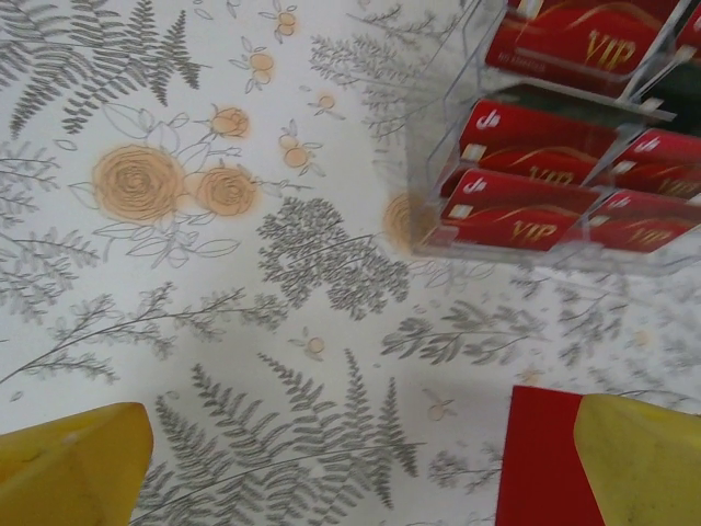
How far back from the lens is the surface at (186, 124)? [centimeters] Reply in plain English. The depth is 22.0 centimeters.
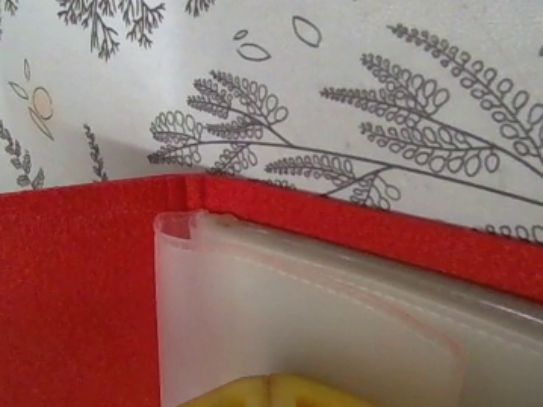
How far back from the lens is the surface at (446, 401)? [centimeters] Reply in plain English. The depth is 8.0 centimeters.
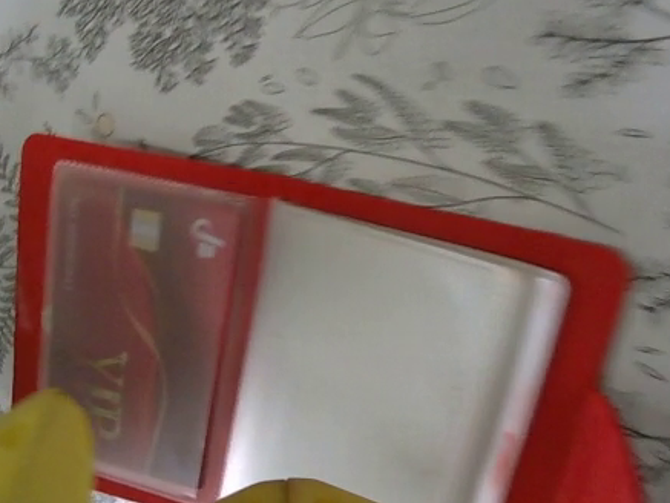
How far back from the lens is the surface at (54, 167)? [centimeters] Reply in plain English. The depth is 16.2 centimeters.
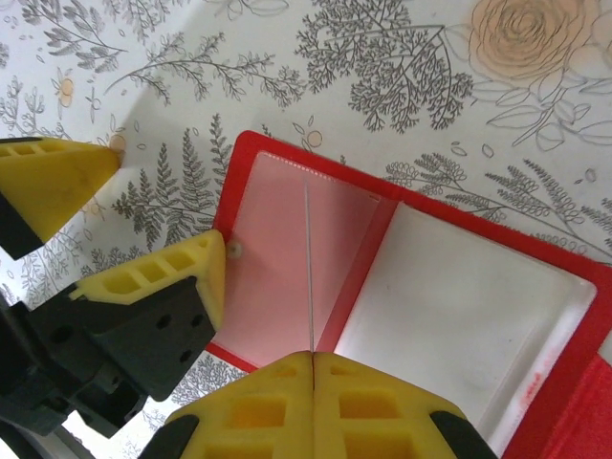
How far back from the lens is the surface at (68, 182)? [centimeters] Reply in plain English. The depth is 20.1 centimeters.
